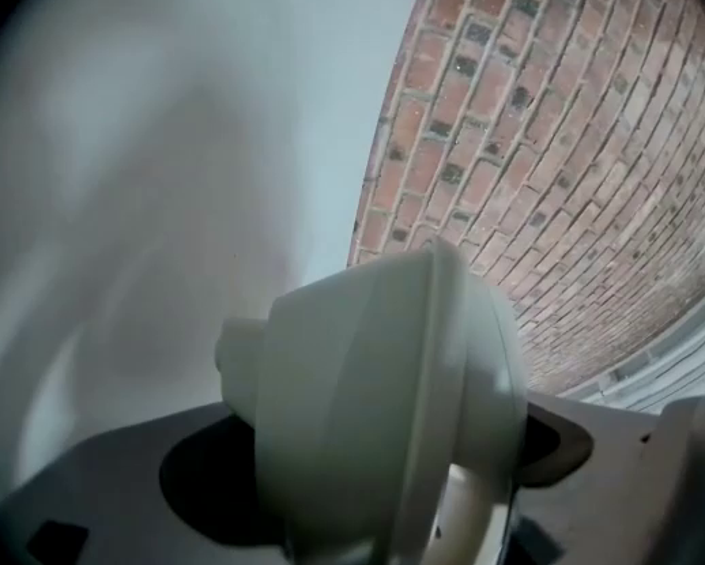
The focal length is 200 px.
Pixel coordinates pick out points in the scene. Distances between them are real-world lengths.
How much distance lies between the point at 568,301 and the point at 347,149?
775mm

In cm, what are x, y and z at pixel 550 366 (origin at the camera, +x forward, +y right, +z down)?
(73.6, 103.5, 44.5)

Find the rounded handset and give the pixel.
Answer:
[381, 399]

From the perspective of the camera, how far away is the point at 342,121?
0.612ft

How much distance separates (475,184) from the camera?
13.69 inches

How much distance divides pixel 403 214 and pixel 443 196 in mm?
94

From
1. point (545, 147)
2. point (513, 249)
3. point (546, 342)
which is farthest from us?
point (546, 342)

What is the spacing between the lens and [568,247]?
13.87 inches

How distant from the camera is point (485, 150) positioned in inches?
11.77

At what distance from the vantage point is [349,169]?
27.8cm

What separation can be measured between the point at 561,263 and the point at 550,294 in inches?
5.13

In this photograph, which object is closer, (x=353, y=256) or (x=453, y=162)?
(x=453, y=162)

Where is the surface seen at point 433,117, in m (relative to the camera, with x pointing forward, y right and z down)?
(0.291, 0.132, -0.294)

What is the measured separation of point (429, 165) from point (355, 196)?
0.512ft

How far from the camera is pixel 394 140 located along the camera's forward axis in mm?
338

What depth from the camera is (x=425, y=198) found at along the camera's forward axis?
1.310ft

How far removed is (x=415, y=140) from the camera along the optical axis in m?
0.327

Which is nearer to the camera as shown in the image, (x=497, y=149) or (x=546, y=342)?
(x=497, y=149)
